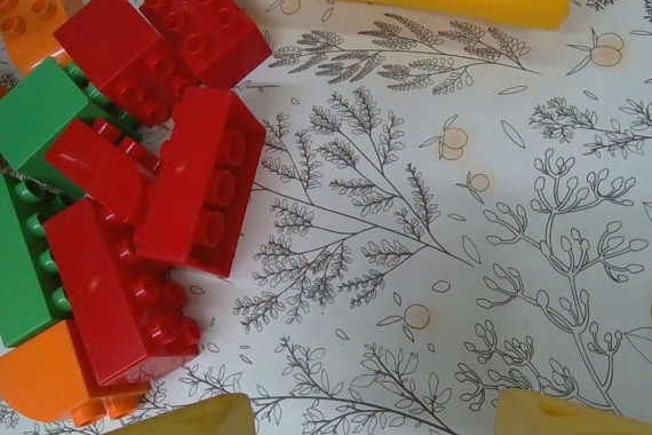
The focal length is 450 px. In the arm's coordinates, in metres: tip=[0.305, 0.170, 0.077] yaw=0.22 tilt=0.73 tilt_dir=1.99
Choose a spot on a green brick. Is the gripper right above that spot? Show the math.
Green brick: pixel (34, 302)
Going straight down, the gripper lands at: (405, 394)
Gap right in the picture ~ -0.122 m
Gap up in the picture ~ 0.032 m
Picture right, in the arm's axes = (cos(yaw), sin(yaw)) = (cos(0.22), sin(0.22)) = (0.976, 0.218)
Picture up, in the arm's axes = (-sin(yaw), cos(yaw)) = (-0.218, 0.976)
Move = gap right * picture right + gap up * picture up = -0.122 * (0.976, 0.218) + 0.032 * (-0.218, 0.976) = (-0.126, 0.005) m
Target = tip + move = (0.305, 0.170) + (-0.126, 0.005) = (0.179, 0.175) m
Distance to move = sqrt((-0.126)**2 + 0.005**2) = 0.126 m
Lined up (within 0.02 m)? 0.126 >= 0.02, so no
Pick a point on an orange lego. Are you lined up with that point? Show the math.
Orange lego: pixel (49, 385)
Going straight down, the gripper lands at: (405, 394)
Gap right in the picture ~ -0.112 m
Gap up in the picture ~ 0.006 m
Picture right, in the arm's axes = (cos(yaw), sin(yaw)) = (cos(0.22), sin(0.22)) = (0.976, 0.218)
Picture up, in the arm's axes = (-sin(yaw), cos(yaw)) = (-0.218, 0.976)
Move = gap right * picture right + gap up * picture up = -0.112 * (0.976, 0.218) + 0.006 * (-0.218, 0.976) = (-0.111, -0.019) m
Target = tip + move = (0.305, 0.170) + (-0.111, -0.019) = (0.194, 0.151) m
Distance to move = sqrt((-0.111)**2 + (-0.019)**2) = 0.113 m
Lined up (within 0.02 m)? 0.113 >= 0.02, so no
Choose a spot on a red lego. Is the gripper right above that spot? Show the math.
Red lego: pixel (217, 39)
Going straight down, the gripper lands at: (405, 394)
Gap right in the picture ~ -0.067 m
Gap up in the picture ~ 0.138 m
Picture right, in the arm's axes = (cos(yaw), sin(yaw)) = (cos(0.22), sin(0.22)) = (0.976, 0.218)
Picture up, in the arm's axes = (-sin(yaw), cos(yaw)) = (-0.218, 0.976)
Move = gap right * picture right + gap up * picture up = -0.067 * (0.976, 0.218) + 0.138 * (-0.218, 0.976) = (-0.095, 0.120) m
Target = tip + move = (0.305, 0.170) + (-0.095, 0.120) = (0.210, 0.290) m
Distance to move = sqrt((-0.095)**2 + 0.120**2) = 0.153 m
Lined up (within 0.02 m)? 0.153 >= 0.02, so no
